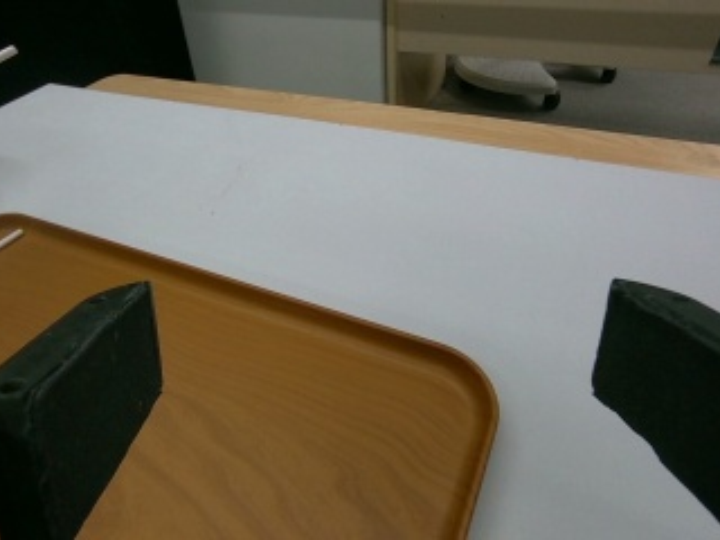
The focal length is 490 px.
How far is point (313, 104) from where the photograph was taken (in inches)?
19.62

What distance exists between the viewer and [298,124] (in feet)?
1.465

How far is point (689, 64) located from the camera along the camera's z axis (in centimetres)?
109.9

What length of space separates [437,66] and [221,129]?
4.803 ft

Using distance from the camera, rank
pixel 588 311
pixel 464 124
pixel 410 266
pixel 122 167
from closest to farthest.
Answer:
pixel 588 311 → pixel 410 266 → pixel 122 167 → pixel 464 124

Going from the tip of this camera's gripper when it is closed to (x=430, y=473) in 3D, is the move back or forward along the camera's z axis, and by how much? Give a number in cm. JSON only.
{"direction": "forward", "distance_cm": 8.5}

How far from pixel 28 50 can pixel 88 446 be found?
116.9cm

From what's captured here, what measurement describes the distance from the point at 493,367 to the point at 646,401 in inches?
6.11

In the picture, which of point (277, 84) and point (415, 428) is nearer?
point (415, 428)

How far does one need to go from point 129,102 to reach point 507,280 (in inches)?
17.52

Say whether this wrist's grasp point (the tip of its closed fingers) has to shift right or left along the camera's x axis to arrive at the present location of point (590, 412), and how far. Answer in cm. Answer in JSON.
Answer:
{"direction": "right", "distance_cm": 9.8}

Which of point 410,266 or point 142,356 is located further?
point 410,266

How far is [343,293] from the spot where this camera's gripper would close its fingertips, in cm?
16.8

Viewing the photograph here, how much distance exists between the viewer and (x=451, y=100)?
170.3 cm

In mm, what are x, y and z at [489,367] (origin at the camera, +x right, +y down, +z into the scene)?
(62, 47, 238)

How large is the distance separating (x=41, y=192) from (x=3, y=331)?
0.163 meters

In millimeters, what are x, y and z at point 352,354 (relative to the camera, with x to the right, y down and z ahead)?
(-4, 42, 244)

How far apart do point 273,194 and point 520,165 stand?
0.187 meters

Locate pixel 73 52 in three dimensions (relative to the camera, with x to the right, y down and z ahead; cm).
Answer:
(-60.9, -46.1, 99.6)

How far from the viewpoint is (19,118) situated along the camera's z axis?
19.73 inches

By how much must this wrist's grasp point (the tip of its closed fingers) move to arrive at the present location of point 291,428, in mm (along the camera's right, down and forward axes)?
(-33, 62, 102)

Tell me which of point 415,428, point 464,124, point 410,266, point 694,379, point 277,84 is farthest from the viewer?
point 277,84

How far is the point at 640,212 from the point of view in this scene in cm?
32.5

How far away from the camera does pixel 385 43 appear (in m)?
1.335

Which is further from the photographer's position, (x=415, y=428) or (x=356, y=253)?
(x=356, y=253)

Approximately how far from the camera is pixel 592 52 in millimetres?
1157

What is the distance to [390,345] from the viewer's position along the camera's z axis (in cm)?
24.3
